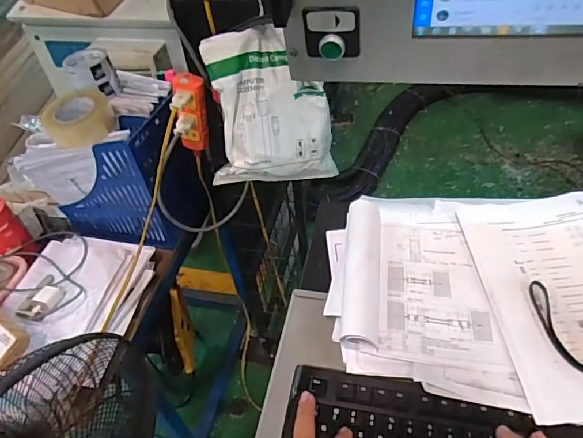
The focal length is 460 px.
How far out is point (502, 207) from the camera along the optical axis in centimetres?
67.1

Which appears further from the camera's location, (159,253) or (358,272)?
(159,253)

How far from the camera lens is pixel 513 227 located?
0.642m

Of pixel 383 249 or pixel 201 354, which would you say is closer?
pixel 383 249

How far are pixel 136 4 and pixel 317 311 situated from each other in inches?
61.24

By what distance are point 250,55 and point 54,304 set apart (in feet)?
2.109

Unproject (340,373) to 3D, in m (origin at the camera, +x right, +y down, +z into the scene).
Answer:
(0.055, 0.173, 0.521)

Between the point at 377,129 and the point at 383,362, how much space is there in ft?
7.554

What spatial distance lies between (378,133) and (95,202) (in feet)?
6.251

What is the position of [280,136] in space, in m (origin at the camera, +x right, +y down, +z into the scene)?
(-0.019, -0.144, 0.814)

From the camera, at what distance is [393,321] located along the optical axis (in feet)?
1.791

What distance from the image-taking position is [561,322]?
530 millimetres

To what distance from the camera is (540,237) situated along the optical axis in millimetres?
623

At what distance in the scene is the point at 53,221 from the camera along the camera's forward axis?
116.6 cm

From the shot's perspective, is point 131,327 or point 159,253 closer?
point 131,327

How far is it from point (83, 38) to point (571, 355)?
6.237ft

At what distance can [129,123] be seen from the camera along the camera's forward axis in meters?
0.976

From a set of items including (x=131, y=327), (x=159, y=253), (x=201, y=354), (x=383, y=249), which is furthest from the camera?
(x=201, y=354)

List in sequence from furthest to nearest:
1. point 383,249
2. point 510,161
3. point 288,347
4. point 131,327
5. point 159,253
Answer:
point 510,161 → point 159,253 → point 131,327 → point 383,249 → point 288,347

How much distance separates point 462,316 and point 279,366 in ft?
0.740

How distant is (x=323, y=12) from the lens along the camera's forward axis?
1.604 ft

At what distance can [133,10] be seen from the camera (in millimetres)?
1709

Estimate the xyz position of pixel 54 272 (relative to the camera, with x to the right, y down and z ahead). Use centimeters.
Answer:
(-52.2, 11.9, 102.0)
